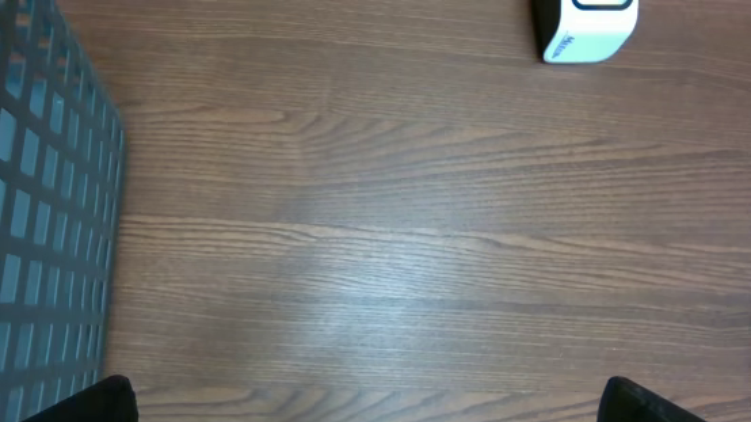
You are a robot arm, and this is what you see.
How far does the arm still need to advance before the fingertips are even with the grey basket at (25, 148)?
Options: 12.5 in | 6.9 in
6.9 in
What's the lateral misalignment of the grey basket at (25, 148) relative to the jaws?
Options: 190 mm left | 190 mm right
190 mm left
